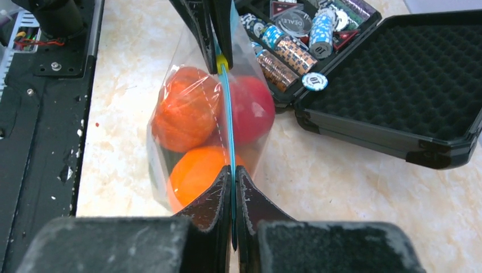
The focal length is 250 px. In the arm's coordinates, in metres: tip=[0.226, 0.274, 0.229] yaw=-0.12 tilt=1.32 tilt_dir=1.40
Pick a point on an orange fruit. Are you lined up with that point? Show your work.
Orange fruit: at (188, 108)
Where the gripper would land if lowered straight down: (208, 219)
Gap right in the picture ≈ -0.034 m
Gap up in the picture ≈ 0.062 m
Picture right, in the arm's axes = (cos(yaw), sin(yaw)) = (cos(-0.12), sin(-0.12)) = (0.993, -0.120)
Picture up, in the arm's axes = (-sin(yaw), cos(yaw)) = (0.120, 0.993)
Move = gap right × picture right + gap up × picture up = -0.034 × (0.993, -0.120) + 0.062 × (0.120, 0.993) = (-0.026, 0.066) m
Goal = tip + move = (0.226, 0.274) + (-0.026, 0.066) = (0.200, 0.340) m
Distance to move = √((-0.026)² + 0.066²) = 0.071 m
Lined up (within 0.02 m)? 0.071 ≥ 0.02, so no
